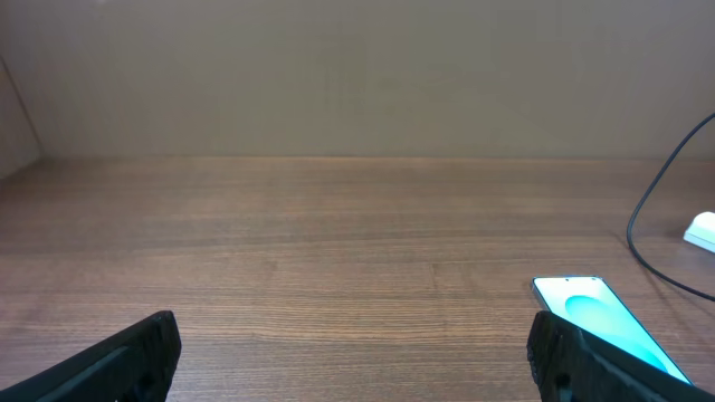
If you want to line up with the phone located at x=579, y=297, is it a left or a right move? Right.
How far does the phone located at x=579, y=297 lie from the point of view of this shot? Measure in centimeters. 33.1 cm.
